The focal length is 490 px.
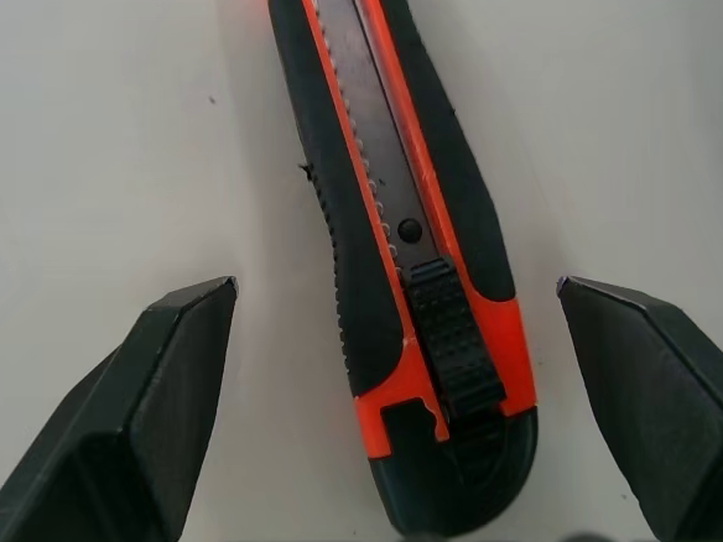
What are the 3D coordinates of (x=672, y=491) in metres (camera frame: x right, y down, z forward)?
(0.044, 0.031, 0.068)

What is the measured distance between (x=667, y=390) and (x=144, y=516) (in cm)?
7.4

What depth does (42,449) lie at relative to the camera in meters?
0.058

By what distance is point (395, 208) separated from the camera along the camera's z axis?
10.2cm

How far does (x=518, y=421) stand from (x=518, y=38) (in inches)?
3.71

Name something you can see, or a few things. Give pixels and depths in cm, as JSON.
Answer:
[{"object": "utility knife", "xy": [404, 238], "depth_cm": 10.2}]

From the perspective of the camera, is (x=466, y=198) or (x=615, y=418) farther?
(x=466, y=198)

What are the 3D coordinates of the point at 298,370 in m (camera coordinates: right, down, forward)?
(-0.014, 0.022, 0.110)

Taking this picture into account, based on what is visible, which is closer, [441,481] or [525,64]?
[441,481]

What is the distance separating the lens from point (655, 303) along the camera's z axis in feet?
0.252

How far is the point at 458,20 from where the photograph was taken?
12.4cm

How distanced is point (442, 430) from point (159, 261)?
7.2 cm

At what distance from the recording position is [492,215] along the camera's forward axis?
10.2 centimetres

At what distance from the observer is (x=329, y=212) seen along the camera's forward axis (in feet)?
0.336

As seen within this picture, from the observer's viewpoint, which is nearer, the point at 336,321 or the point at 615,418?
the point at 615,418

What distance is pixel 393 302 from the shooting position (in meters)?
0.098

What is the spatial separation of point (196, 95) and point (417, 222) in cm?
6.1

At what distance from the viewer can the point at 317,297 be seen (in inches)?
4.44
